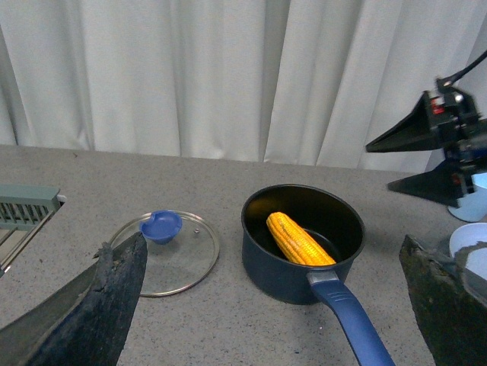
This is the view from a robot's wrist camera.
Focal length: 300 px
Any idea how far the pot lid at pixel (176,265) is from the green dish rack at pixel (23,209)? Around 36.1 cm.
